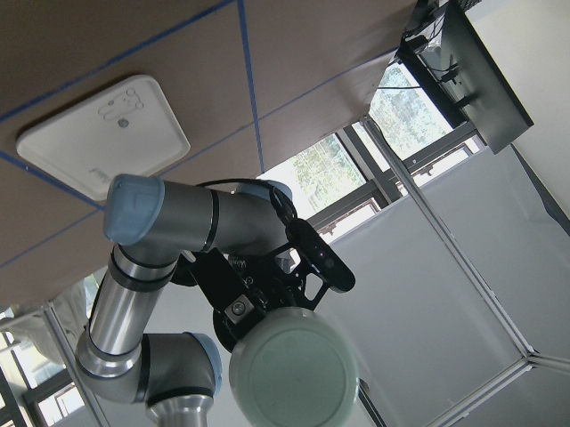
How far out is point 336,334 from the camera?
0.291 metres

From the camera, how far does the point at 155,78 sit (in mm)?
467
